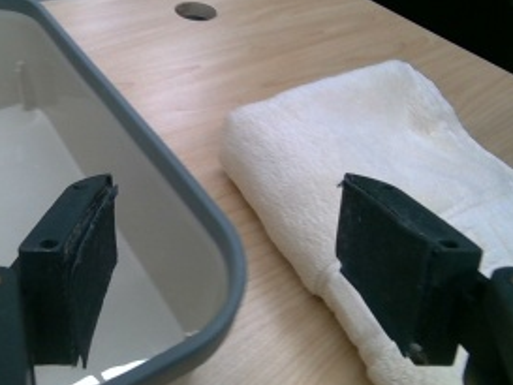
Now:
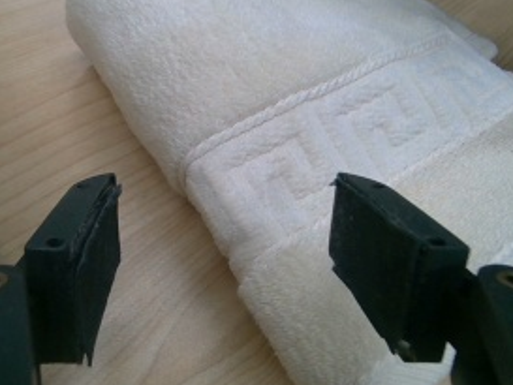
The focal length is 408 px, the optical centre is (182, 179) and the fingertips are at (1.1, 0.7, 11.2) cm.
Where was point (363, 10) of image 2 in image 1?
[444, 162]
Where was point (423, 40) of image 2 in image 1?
[492, 189]
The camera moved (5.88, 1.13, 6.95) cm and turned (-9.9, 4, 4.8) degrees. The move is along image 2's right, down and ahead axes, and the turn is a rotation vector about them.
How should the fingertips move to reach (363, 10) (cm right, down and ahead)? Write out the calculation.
Match in image 1: (444, 162)
Lens distortion: small
Corrected for the turn = (444, 162) rotated by (9.9, -4, -4.8) degrees = (406, 72)
Disparity in y = 72 − 10 = 62 px
Pixels from centre = 72 − 179 = -107 px
Depth = (focal length × move down − pixels from centre × move ahead) ÷ disparity = (408 × 1.13 − (-107) × 6.95) ÷ 62 = (461.04 − (-743.65)) ÷ 62 = 1204.69 ÷ 62 = 19.4 cm
Right of the camera = (x − centre x) × depth ÷ focal length = (363 − 182) × 19.4 ÷ 408 = 8.6 cm
Down from the camera = (y − centre y) × depth ÷ focal length = (10 − 179) × 19.4 ÷ 408 = -8.0 cm
From the fingertips = (right, down, depth) − fingertips = (8.6, -8.0, 19.4) − (1.1, 0.7, 11.2) = (7.5, -8.7, 8.2) cm
Between the fingers? no
